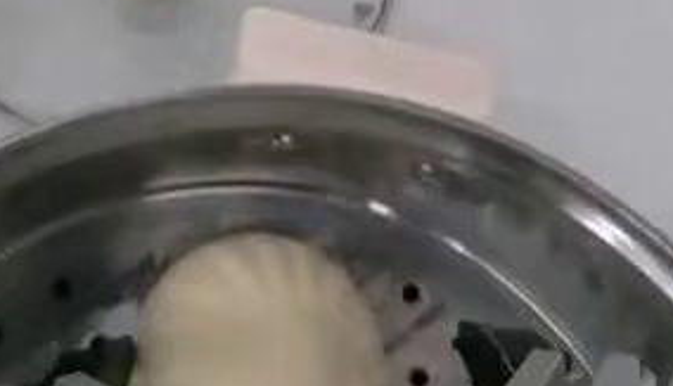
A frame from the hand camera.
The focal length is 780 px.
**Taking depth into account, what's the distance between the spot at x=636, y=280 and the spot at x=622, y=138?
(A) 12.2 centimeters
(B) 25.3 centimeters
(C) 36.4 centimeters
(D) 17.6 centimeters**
(B) 25.3 centimeters

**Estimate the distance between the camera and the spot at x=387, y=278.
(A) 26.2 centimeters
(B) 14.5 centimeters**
(A) 26.2 centimeters

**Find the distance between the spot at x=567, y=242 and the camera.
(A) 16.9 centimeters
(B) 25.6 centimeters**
(B) 25.6 centimeters

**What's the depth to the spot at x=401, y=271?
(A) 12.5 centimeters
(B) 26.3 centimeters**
(B) 26.3 centimeters

